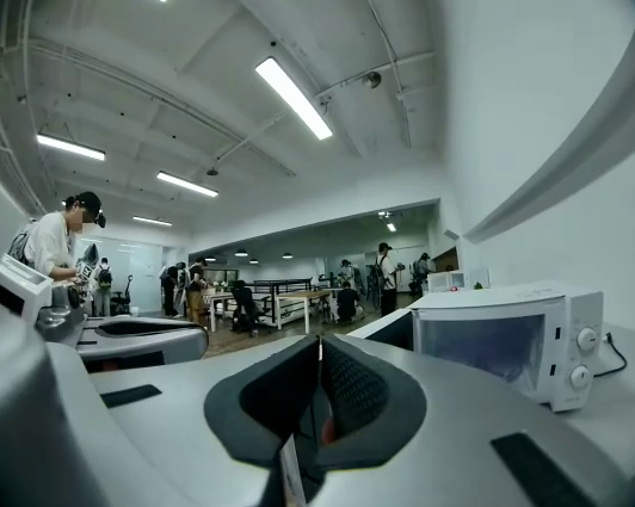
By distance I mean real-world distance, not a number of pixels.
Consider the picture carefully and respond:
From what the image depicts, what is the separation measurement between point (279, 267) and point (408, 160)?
4099mm

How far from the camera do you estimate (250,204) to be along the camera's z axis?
4375 mm

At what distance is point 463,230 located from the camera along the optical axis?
1.984m

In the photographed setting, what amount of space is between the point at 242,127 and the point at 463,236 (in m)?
3.613

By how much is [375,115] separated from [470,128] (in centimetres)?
143.9

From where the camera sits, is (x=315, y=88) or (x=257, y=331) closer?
(x=315, y=88)

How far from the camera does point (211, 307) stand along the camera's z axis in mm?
3277

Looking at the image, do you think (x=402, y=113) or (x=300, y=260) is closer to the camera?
(x=402, y=113)

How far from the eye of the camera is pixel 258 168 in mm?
3599

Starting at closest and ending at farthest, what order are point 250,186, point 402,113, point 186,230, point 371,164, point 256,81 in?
point 256,81, point 402,113, point 371,164, point 250,186, point 186,230

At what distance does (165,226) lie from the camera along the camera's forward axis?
4.933 metres

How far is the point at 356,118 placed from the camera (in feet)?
7.067

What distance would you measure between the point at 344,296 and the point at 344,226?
1.948 m

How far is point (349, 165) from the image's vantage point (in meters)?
3.110

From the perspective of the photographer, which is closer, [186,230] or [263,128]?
[263,128]

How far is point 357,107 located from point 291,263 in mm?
3920

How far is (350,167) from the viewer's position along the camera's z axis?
3093mm

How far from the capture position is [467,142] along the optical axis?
120.6 centimetres

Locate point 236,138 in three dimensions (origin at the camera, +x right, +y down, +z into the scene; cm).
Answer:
(-132.2, -184.5, 248.7)

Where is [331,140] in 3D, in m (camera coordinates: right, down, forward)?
(0.219, -1.871, 2.661)

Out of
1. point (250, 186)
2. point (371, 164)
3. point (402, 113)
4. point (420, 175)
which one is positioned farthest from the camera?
point (250, 186)

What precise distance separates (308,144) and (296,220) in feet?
4.813

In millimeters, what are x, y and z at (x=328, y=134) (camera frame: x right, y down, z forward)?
(133, -1461, 1952)
